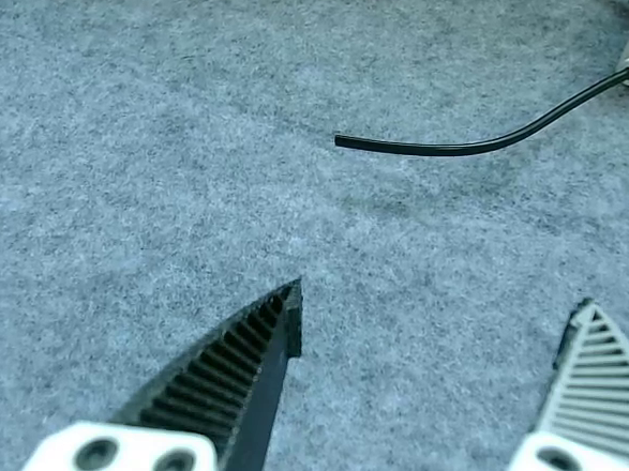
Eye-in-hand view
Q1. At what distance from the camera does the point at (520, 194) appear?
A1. 0.211 m, roughly.

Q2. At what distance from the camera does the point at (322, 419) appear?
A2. 0.179 m, roughly.

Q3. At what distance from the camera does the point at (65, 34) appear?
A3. 0.319 m, roughly.

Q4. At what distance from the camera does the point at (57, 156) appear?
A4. 0.266 m, roughly.

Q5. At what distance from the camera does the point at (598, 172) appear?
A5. 0.210 m, roughly.

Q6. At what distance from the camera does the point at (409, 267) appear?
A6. 0.202 m, roughly.

